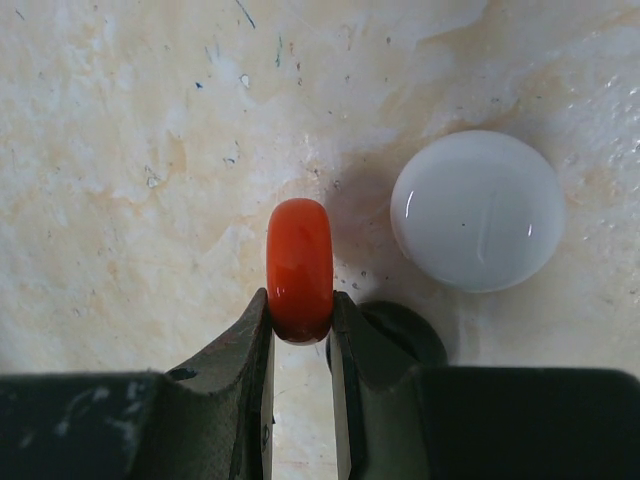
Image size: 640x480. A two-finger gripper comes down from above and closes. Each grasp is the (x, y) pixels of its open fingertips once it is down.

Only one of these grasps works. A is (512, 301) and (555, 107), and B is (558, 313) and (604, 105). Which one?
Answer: A

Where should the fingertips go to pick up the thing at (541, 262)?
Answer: [[377, 152], [587, 267]]

